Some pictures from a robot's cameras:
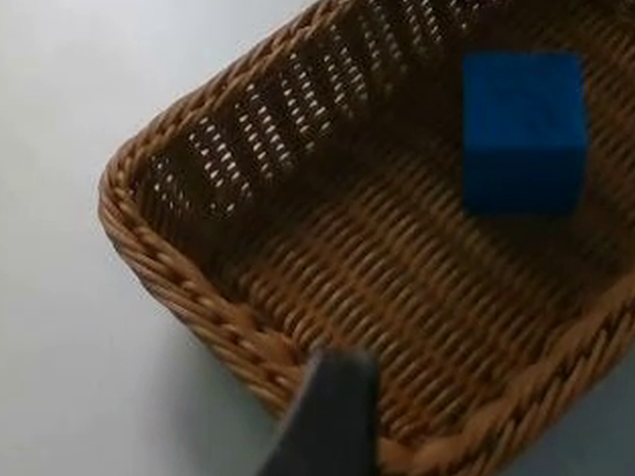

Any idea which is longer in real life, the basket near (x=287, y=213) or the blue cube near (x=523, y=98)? the basket
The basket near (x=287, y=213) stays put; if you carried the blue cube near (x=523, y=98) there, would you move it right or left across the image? left
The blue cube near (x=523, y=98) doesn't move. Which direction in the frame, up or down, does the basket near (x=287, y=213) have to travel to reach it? up
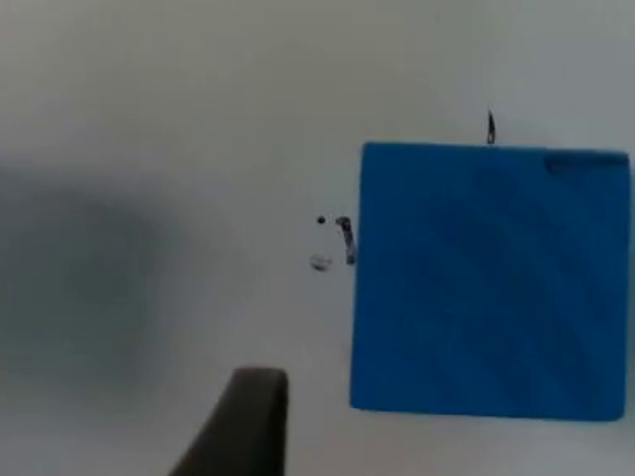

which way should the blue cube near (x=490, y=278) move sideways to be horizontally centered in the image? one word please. left
